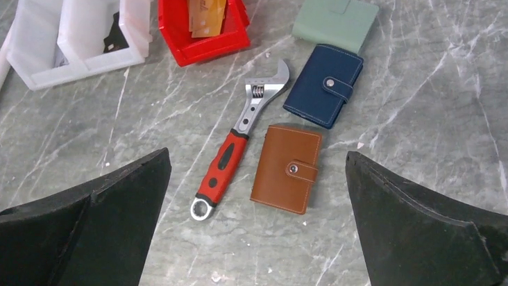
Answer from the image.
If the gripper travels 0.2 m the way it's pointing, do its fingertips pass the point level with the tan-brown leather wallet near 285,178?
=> yep
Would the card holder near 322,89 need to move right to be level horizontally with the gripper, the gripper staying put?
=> nope
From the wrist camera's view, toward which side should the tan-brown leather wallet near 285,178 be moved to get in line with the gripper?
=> left
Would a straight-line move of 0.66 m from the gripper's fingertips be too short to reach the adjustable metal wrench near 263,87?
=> nope
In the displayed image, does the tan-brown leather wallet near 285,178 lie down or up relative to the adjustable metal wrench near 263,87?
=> down
